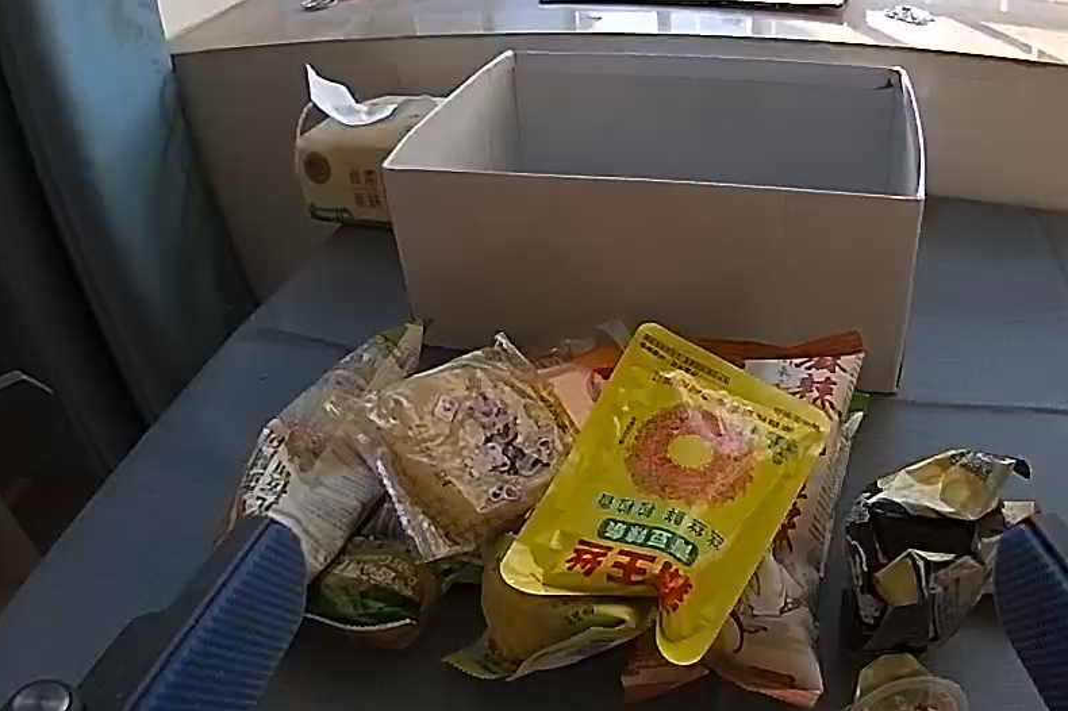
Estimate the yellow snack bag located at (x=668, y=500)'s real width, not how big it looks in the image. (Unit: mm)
81
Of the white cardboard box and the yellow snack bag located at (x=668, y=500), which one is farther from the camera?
white cardboard box
